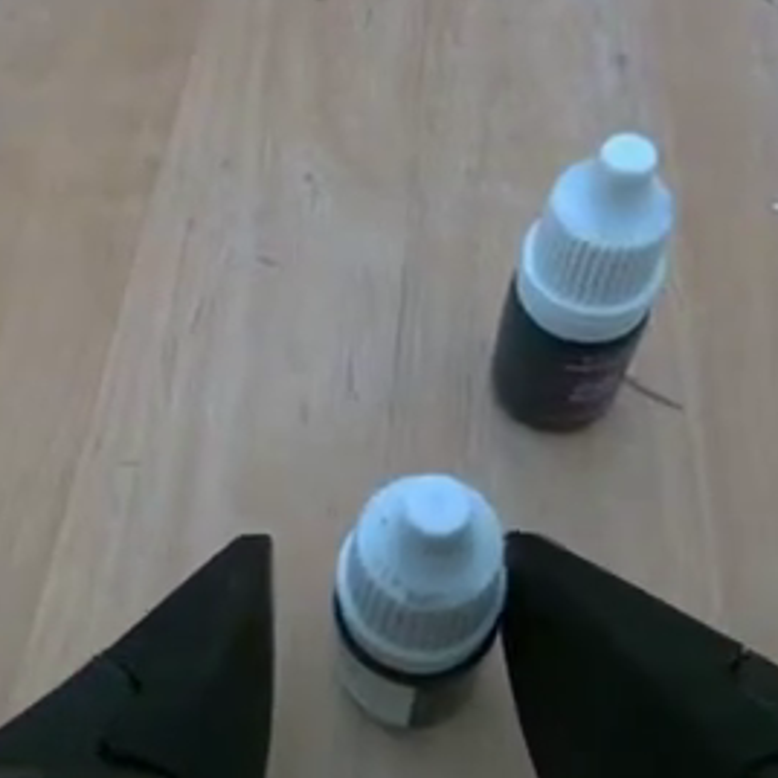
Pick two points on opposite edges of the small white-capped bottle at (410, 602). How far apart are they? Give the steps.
Real span ≈ 1.8 cm
Endpoints: (335, 602), (503, 602)
Apparent span = 503 - 335 = 168 px
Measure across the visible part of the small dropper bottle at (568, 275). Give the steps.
Real span ≈ 1.7 cm
Endpoints: (521, 259), (650, 303)
Apparent span = sqrt((650 - 521)^2 + (303 - 259)^2) = 136 px
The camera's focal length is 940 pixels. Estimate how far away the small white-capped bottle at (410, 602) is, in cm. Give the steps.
Distance = focal length * real span / apparent span = 940 * 1.8 / 168 = 10.1 cm
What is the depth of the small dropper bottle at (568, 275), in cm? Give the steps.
Distance = focal length * real span / apparent span = 940 * 1.7 / 136 = 11.8 cm
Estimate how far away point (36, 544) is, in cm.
13.9
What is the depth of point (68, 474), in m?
0.145
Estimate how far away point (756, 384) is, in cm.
14.5
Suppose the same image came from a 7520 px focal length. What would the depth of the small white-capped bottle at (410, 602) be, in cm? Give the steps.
Distance = focal length * real span / apparent span = 7520 * 1.8 / 168 = 80.6 cm
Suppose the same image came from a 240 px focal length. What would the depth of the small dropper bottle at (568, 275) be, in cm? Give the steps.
Distance = focal length * real span / apparent span = 240 * 1.7 / 136 = 3.0 cm
